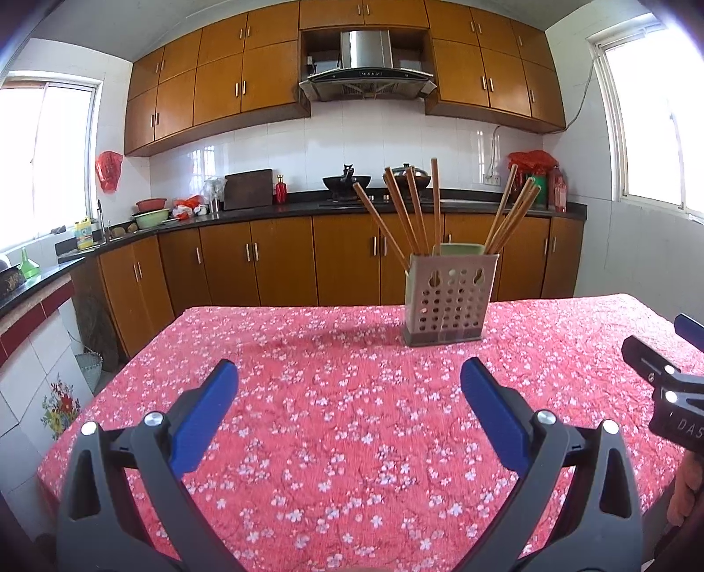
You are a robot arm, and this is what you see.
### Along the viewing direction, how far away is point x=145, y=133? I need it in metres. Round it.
Its depth is about 1.5 m.

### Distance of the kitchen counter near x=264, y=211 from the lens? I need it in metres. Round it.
Approximately 1.6 m.

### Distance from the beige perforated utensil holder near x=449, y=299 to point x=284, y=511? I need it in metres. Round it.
Roughly 0.3 m in a straight line.

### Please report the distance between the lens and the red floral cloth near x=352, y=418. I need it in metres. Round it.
Depth: 0.3 m.

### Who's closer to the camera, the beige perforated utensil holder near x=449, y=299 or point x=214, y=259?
The nearer one is the beige perforated utensil holder near x=449, y=299.

